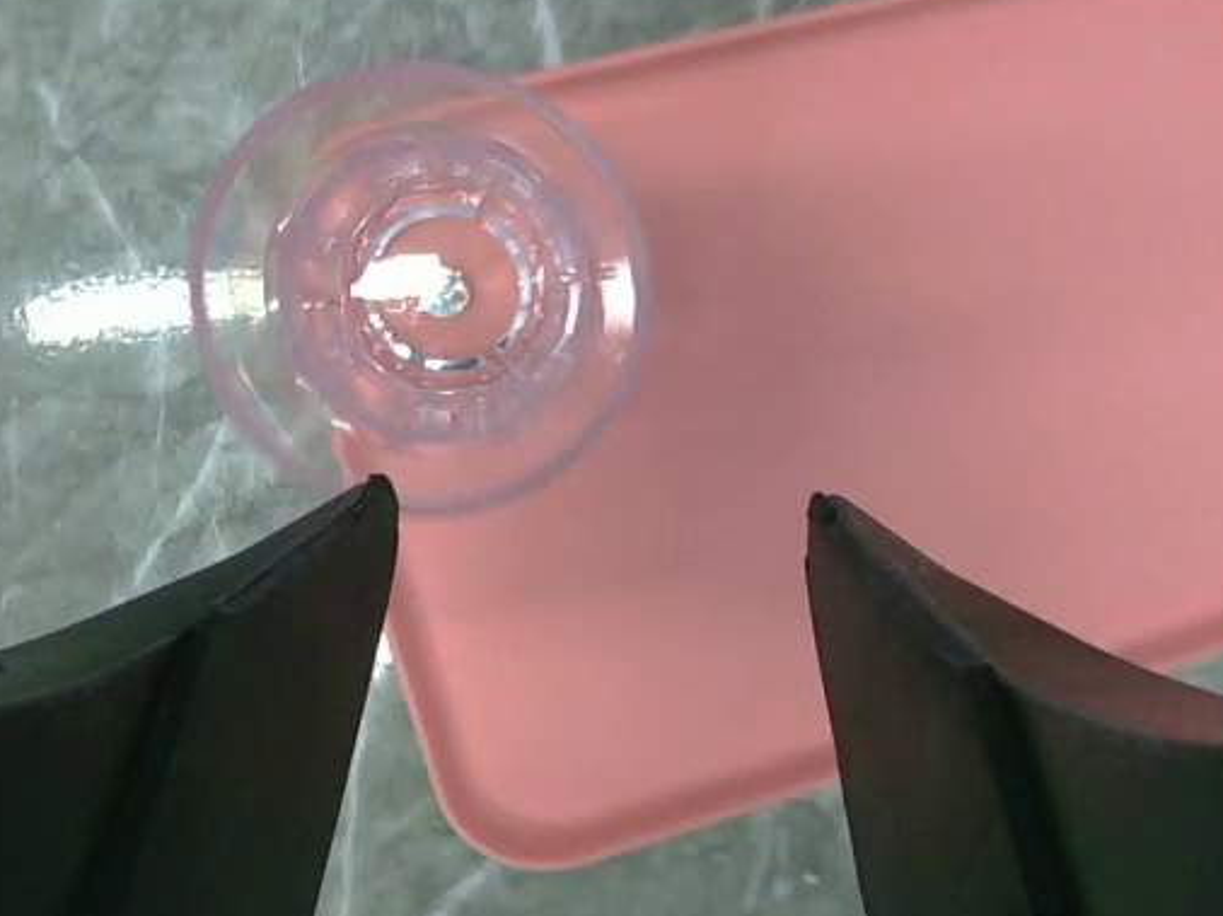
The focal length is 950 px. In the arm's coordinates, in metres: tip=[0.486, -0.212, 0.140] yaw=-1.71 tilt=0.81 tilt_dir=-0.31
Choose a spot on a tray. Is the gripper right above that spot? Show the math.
Tray: at (992, 233)
Going straight down, the gripper lands at: (545, 421)
Offset right in the image ≈ 0.134 m
Offset up in the image ≈ 0.056 m
Image right, in the arm's axes = (cos(yaw), sin(yaw)) = (cos(-1.71), sin(-1.71)) = (-0.139, -0.990)
Image up, in the arm's axes = (-sin(yaw), cos(yaw)) = (0.990, -0.139)
Move = offset right × image right + offset up × image up = 0.134 × (-0.139, -0.990) + 0.056 × (0.990, -0.139) = (0.037, -0.140) m
Goal = tip + move = (0.486, -0.212) + (0.037, -0.140) = (0.523, -0.352) m
Length of the move = √(0.037² + (-0.140)²) = 0.145 m
Lined up (within 0.02 m)? 0.145 ≥ 0.02, so no
